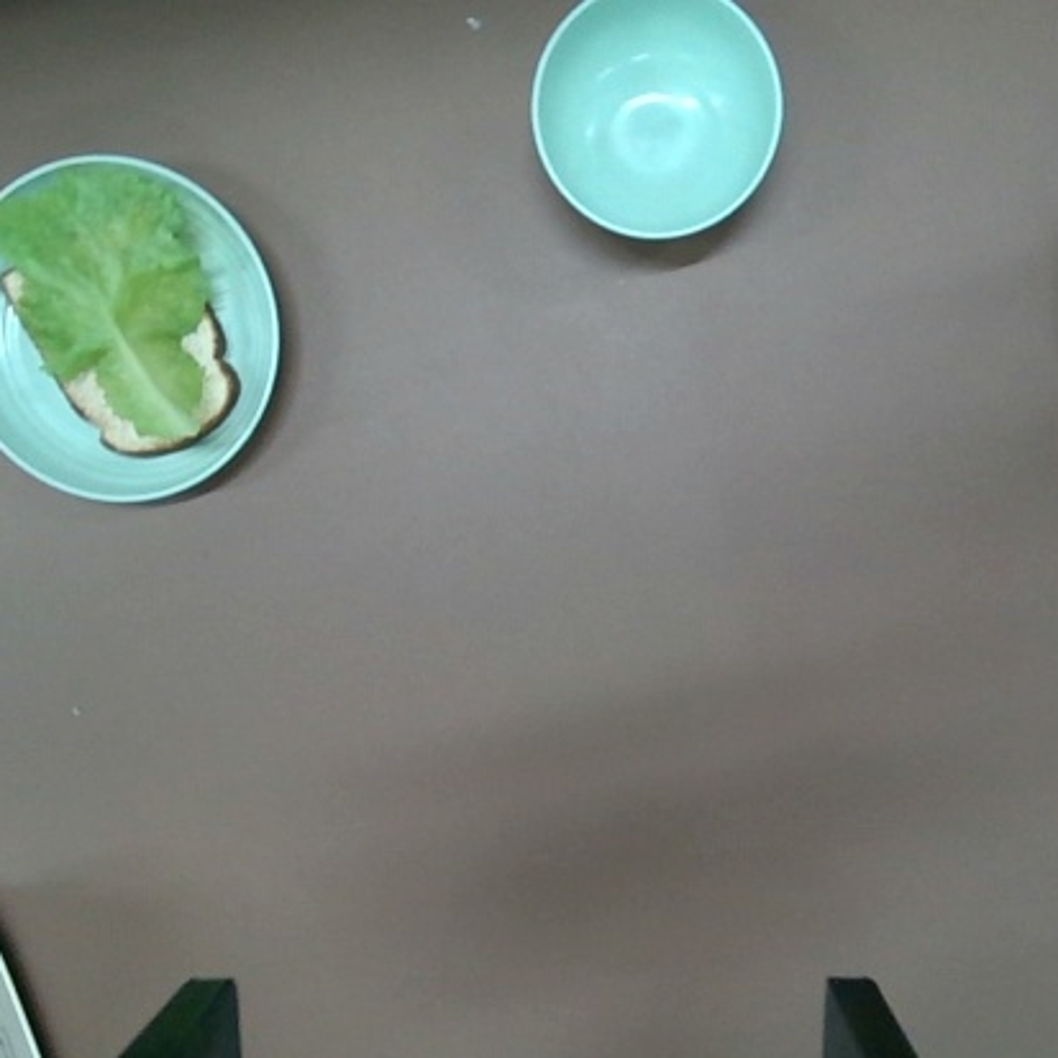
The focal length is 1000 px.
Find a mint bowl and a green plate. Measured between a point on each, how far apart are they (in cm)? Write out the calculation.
Mint bowl: pixel (657, 111), depth: about 56.7 cm
Green plate: pixel (244, 382), depth: about 60.2 cm
Difference across the image: about 28.9 cm
Depth difference = 60.2 - 56.7 = 3.5 cm
Distance = sqrt(difference across the image^2 + depth difference^2) = sqrt(28.9^2 + 3.5^2) = 29.1 cm
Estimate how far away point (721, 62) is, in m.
0.55
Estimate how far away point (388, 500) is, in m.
0.62
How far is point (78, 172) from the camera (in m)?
0.57
